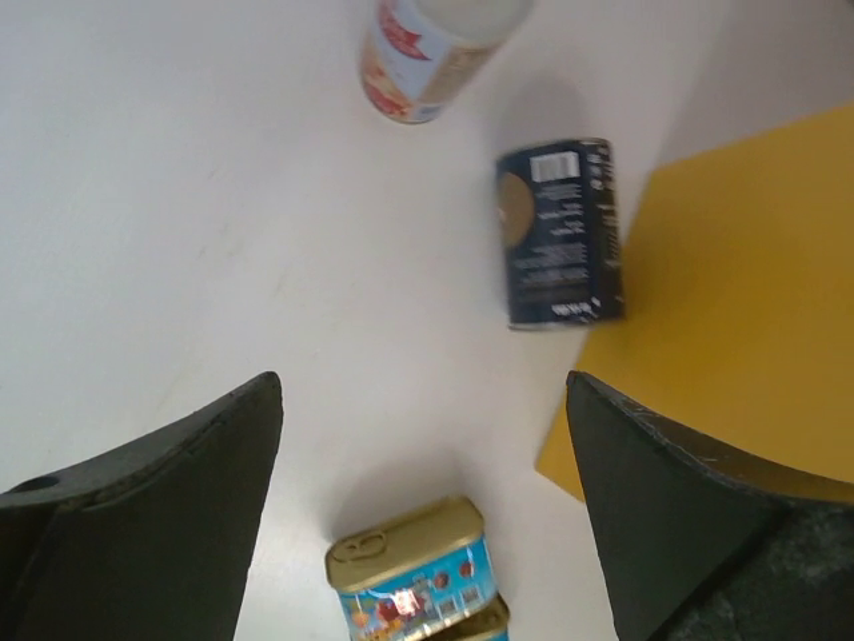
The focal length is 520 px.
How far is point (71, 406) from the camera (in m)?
0.296
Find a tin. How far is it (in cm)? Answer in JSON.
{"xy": [415, 568], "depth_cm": 30.0}
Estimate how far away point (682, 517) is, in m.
0.082
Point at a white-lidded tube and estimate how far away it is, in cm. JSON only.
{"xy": [427, 54], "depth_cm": 24.3}
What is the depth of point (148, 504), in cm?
7.8
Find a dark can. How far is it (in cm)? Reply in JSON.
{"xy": [561, 234], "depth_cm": 29.6}
